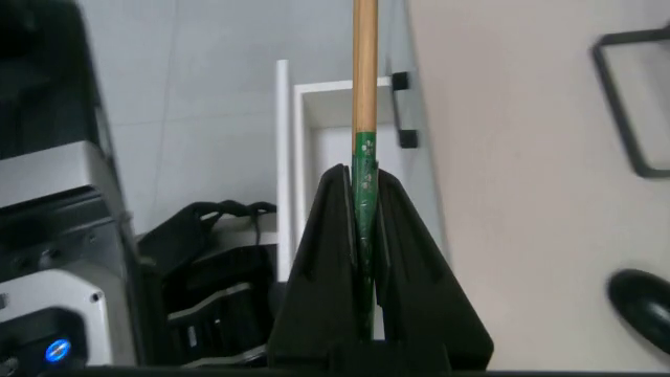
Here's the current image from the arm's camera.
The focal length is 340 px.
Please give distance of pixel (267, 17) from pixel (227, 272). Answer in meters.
0.930
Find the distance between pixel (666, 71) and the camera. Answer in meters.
0.266
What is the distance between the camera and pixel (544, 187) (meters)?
0.239
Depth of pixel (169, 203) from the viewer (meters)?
1.073
